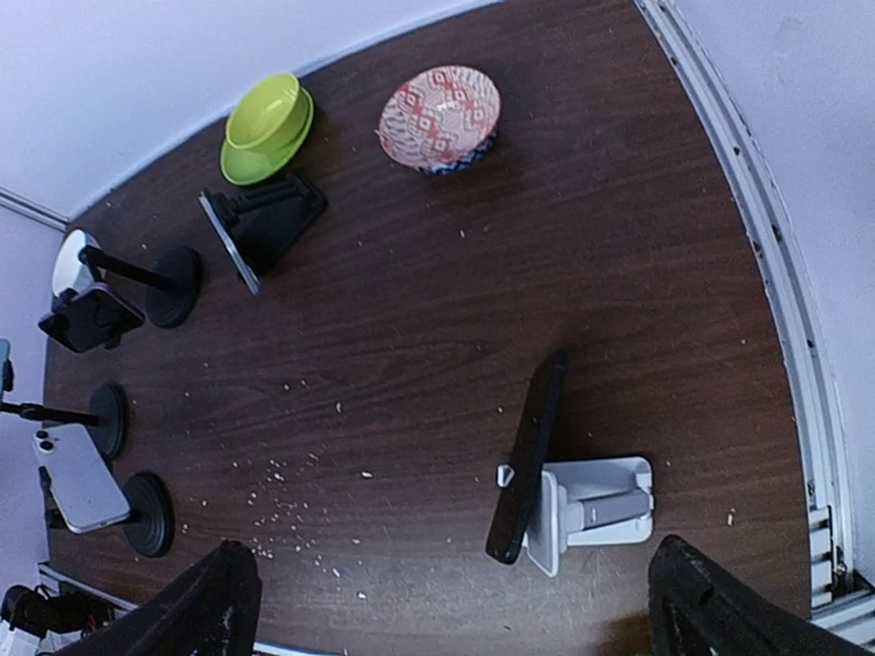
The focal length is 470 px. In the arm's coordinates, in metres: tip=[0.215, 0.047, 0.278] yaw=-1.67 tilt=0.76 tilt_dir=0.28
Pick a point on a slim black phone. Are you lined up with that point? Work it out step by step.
Slim black phone: pixel (517, 498)
Going straight down, the gripper lands at: (552, 496)
Error right in the image ≈ -0.025 m
Error up in the image ≈ -0.002 m
Image right, in the arm's axes = (cos(yaw), sin(yaw)) = (cos(-1.67), sin(-1.67)) = (-0.099, -0.995)
Image up, in the arm's axes = (-sin(yaw), cos(yaw)) = (0.995, -0.099)
Move = error right × image right + error up × image up = -0.025 × (-0.099, -0.995) + (-0.002) × (0.995, -0.099) = (0.000, 0.025) m
New position = tip + move = (0.215, 0.047) + (0.000, 0.025) = (0.215, 0.072) m
Length of the move = √(0.000² + 0.025²) = 0.025 m
Lined up (within 0.02 m)? 0.025 ≥ 0.02, so no
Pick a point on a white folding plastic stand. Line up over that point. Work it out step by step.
White folding plastic stand: pixel (594, 502)
Going straight down, the gripper lands at: (552, 496)
Error right in the image ≈ 0.023 m
Error up in the image ≈ -0.009 m
Image right, in the arm's axes = (cos(yaw), sin(yaw)) = (cos(-1.67), sin(-1.67)) = (-0.099, -0.995)
Image up, in the arm's axes = (-sin(yaw), cos(yaw)) = (0.995, -0.099)
Move = error right × image right + error up × image up = 0.023 × (-0.099, -0.995) + (-0.009) × (0.995, -0.099) = (-0.011, -0.022) m
New position = tip + move = (0.215, 0.047) + (-0.011, -0.022) = (0.204, 0.025) m
Length of the move = √((-0.011)² + (-0.022)²) = 0.025 m
Lined up before the move (within 0.02 m)? 0.025 ≥ 0.02, so no
